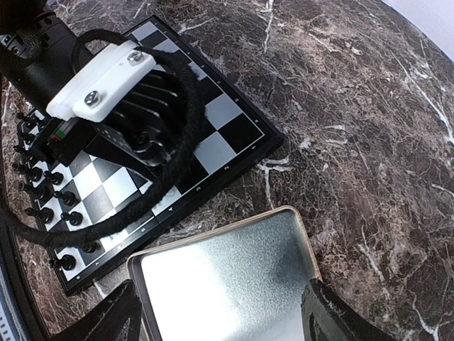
the board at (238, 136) offset from fingertips along pointing direction:
16 cm
Fingers up or down in cam image for the board:
Up
axial distance tip to the small black pawn at (74, 218):
11 cm
the tiny pawn at (45, 214) depth along approach from the jaw tips:
12 cm
the small black pawn at (74, 218) left-right relation to gripper:
Left
